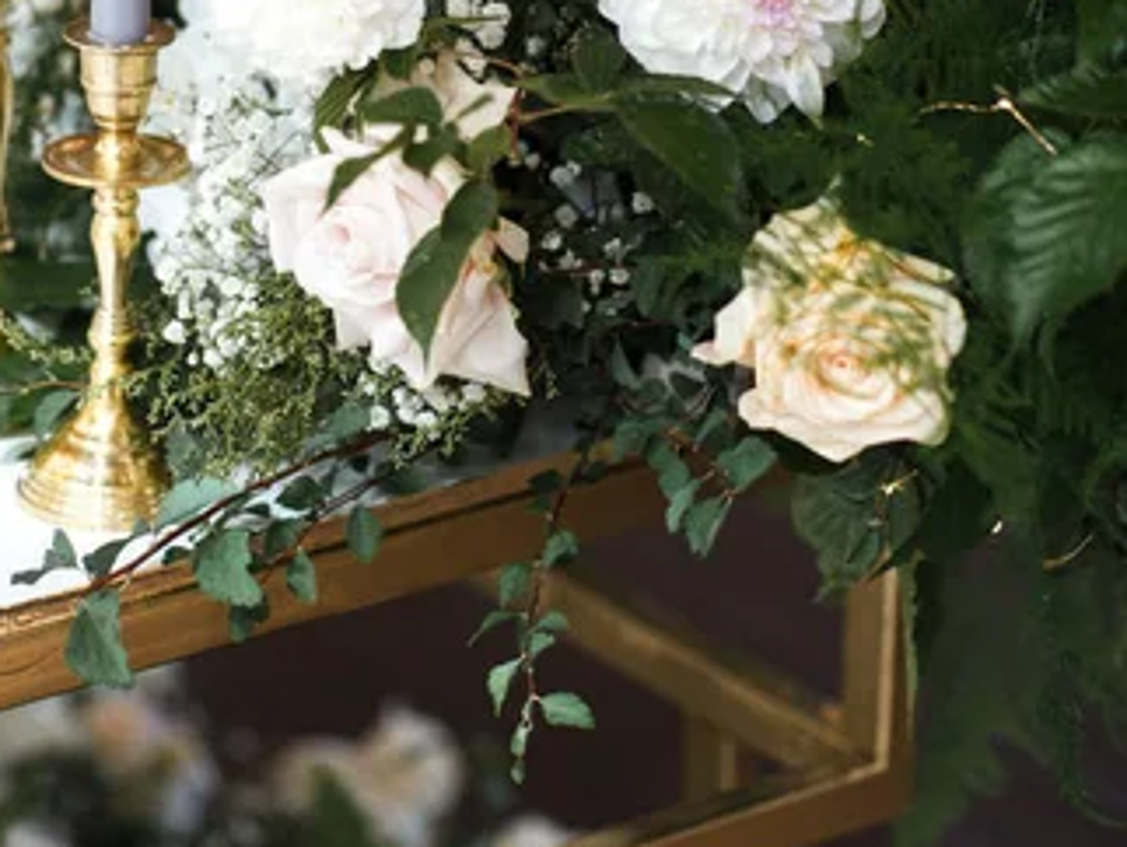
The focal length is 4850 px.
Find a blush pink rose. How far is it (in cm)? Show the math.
Position in the image: (376, 260)
Opposite edges: (281, 173), (526, 379)
Size in the image = √((526 - 281)² + (379 - 173)²) = 320 px
Real size ≈ 9.6 cm
Distance from the camera = focal length · real size / size in the image = 4850 · 9.6 / 320 = 145.5 cm
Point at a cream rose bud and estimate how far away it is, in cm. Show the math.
Position in the image: (841, 337)
Opposite edges: (747, 257), (946, 432)
Size in the image = √((946 - 747)² + (432 - 257)²) = 265 px
Real size ≈ 7.8 cm
Distance from the camera = focal length · real size / size in the image = 4850 · 7.8 / 265 = 142.8 cm
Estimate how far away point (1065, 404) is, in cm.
144.7
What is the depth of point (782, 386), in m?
1.435
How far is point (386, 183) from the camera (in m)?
1.449
